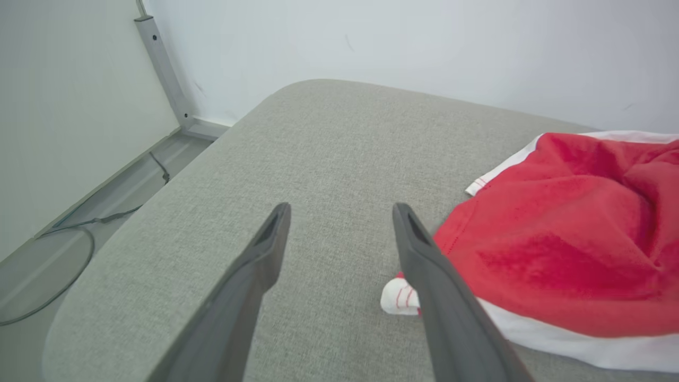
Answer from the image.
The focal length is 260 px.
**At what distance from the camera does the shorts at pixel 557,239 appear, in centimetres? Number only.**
14.0

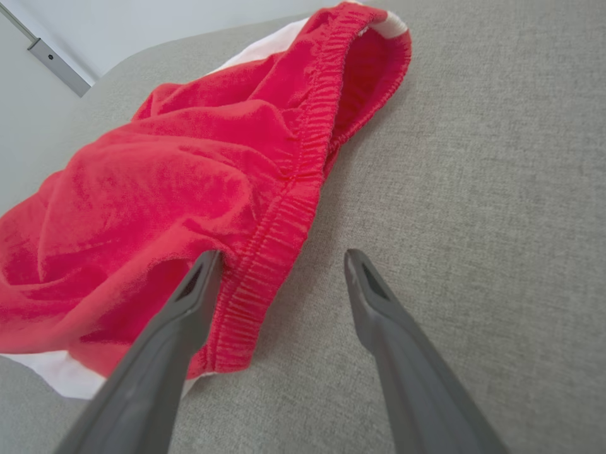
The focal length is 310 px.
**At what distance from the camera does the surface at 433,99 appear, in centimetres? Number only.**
15.9

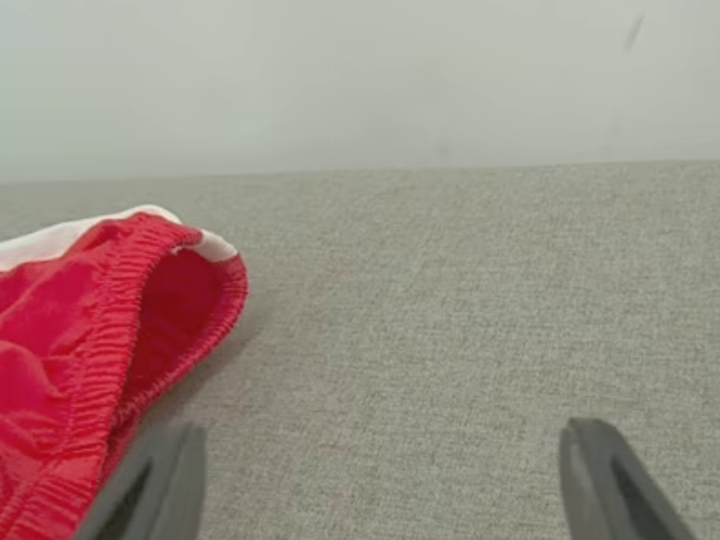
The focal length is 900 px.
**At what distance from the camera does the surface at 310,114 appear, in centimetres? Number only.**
57.3

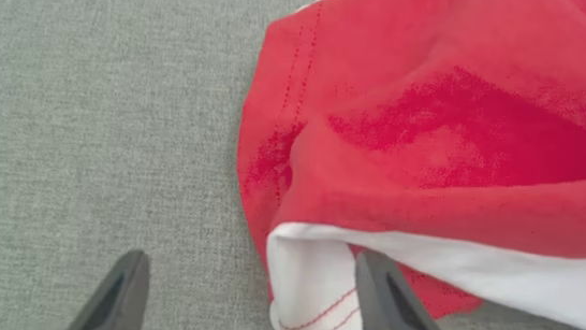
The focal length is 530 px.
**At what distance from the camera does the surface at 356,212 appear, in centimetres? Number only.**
12.2

